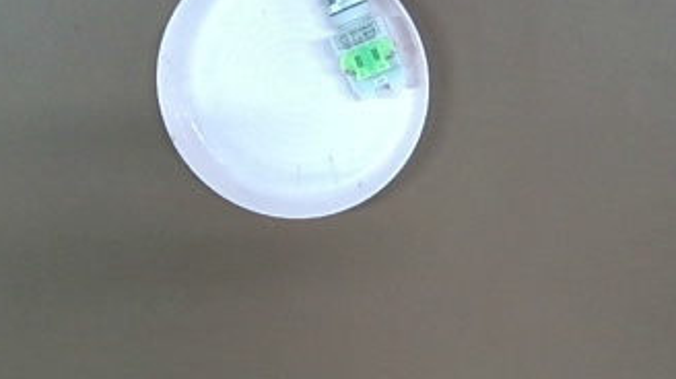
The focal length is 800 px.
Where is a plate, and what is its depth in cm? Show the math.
Location: (266, 120)
Edges: (157, 82), (427, 82)
Size in pixels = 427 - 157 = 270 px
Real size: about 18.4 cm
Depth = focal length * real size / size in pixels = 800 * 18.4 / 270 = 54.5 cm
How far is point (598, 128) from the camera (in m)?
0.546
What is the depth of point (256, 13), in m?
0.542
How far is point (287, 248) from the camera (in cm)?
57.8
